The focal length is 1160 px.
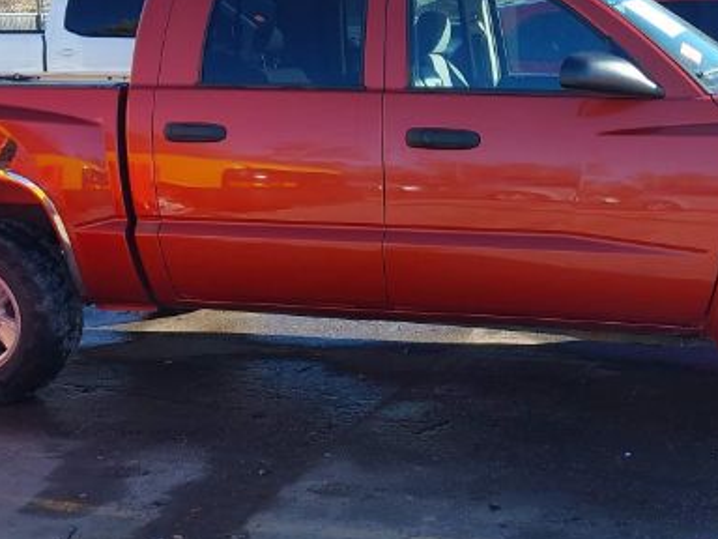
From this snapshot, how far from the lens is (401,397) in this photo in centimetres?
538

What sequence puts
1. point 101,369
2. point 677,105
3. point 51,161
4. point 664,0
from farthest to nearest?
point 664,0 > point 101,369 > point 51,161 > point 677,105

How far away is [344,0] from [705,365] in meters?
2.55

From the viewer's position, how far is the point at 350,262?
4.75m

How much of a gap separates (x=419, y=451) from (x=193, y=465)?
2.92 feet

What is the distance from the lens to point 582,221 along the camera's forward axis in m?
4.41

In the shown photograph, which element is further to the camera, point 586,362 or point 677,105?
point 586,362

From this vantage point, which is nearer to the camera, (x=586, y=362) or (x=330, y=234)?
(x=330, y=234)

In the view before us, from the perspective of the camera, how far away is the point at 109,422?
205 inches

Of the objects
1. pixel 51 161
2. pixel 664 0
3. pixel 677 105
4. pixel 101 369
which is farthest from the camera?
pixel 664 0

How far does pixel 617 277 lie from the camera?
4416 mm

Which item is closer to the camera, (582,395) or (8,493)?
(8,493)

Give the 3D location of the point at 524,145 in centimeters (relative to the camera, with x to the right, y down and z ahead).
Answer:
(64, -48, 443)

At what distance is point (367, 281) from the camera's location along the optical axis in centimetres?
477

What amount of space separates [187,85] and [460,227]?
1.32 meters

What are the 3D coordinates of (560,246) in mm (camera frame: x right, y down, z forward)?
(779, -90, 4444)

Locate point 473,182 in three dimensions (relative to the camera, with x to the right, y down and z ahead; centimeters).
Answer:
(45, -34, 451)

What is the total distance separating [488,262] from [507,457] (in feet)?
2.53

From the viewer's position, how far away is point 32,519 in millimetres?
4232

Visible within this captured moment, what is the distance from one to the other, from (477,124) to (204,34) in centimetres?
128

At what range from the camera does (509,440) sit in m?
4.76

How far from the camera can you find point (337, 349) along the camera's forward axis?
20.6ft

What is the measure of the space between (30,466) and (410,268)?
1.68 metres
